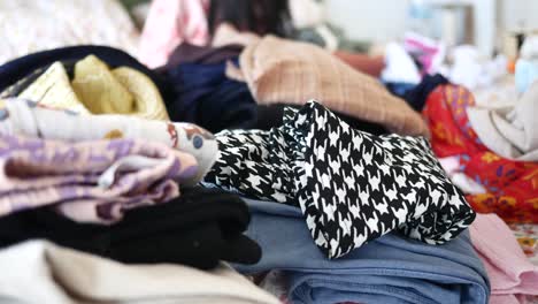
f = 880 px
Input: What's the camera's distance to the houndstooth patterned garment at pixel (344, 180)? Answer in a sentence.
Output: The camera is 101 cm from the houndstooth patterned garment at pixel (344, 180).
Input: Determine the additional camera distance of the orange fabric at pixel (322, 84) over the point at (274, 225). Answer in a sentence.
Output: It's 33 cm deeper.
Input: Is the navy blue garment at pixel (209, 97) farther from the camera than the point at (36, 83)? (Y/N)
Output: Y
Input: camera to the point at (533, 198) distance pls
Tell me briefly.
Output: Close to 125 cm.
